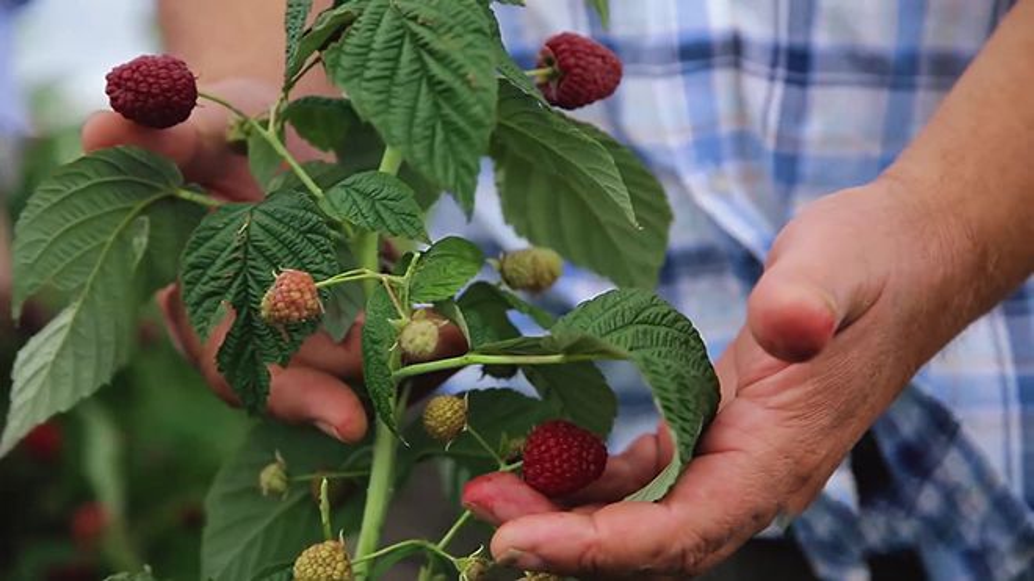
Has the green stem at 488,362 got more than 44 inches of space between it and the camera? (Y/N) N
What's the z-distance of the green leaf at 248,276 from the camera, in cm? 57
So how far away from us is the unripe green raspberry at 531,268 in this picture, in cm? 63
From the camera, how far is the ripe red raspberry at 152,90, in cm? 60
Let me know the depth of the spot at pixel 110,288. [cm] 64
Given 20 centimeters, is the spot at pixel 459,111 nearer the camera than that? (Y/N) N
